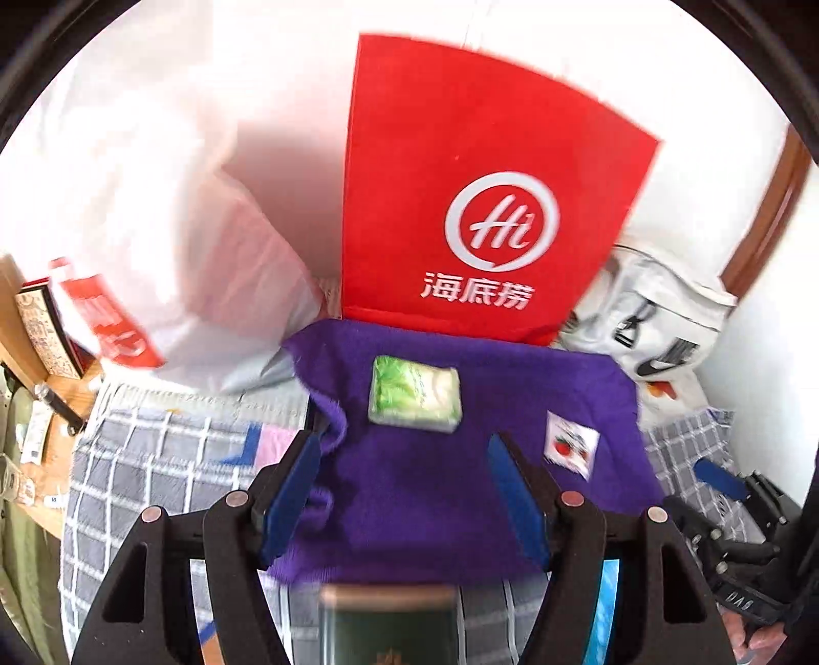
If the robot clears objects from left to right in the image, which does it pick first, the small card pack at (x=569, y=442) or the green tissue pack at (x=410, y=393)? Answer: The green tissue pack
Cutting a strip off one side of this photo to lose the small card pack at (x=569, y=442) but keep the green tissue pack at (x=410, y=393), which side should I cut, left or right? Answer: Right
